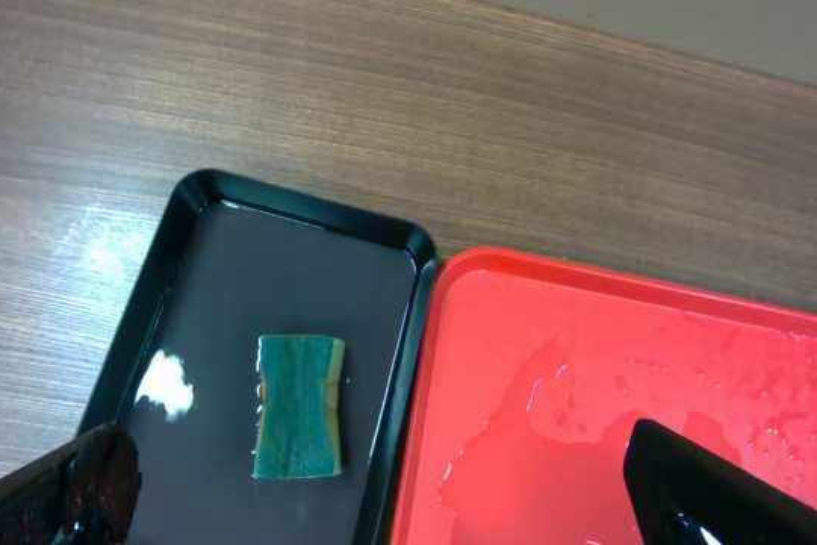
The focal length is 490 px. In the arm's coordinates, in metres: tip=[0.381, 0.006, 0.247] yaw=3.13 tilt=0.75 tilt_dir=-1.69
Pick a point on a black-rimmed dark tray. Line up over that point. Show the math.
Black-rimmed dark tray: at (276, 262)
Spot straight below the gripper: (343, 426)
Offset right in the image: about -0.054 m
Offset up in the image: about 0.116 m
Image right, in the arm's axes = (cos(yaw), sin(yaw)) = (cos(3.13), sin(3.13)) = (-1.000, 0.012)
Image up, in the arm's axes = (-sin(yaw), cos(yaw)) = (-0.012, -1.000)
Move = offset right * image right + offset up * image up = -0.054 * (-1.000, 0.012) + 0.116 * (-0.012, -1.000) = (0.053, -0.117) m
New position = tip + move = (0.381, 0.006) + (0.053, -0.117) = (0.434, -0.111) m
Length of the move = sqrt(0.053^2 + (-0.117)^2) = 0.128 m
Lined up before the move (within 0.02 m)? 0.128 >= 0.02, so no
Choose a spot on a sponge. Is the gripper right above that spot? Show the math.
Sponge: at (298, 358)
Spot straight below the gripper: (343, 426)
Offset right in the image: about -0.032 m
Offset up in the image: about 0.044 m
Image right, in the arm's axes = (cos(yaw), sin(yaw)) = (cos(3.13), sin(3.13)) = (-1.000, 0.012)
Image up, in the arm's axes = (-sin(yaw), cos(yaw)) = (-0.012, -1.000)
Move = offset right * image right + offset up * image up = -0.032 * (-1.000, 0.012) + 0.044 * (-0.012, -1.000) = (0.031, -0.044) m
New position = tip + move = (0.381, 0.006) + (0.031, -0.044) = (0.412, -0.038) m
Length of the move = sqrt(0.031^2 + (-0.044)^2) = 0.054 m
Lined up (within 0.02 m)? 0.054 >= 0.02, so no
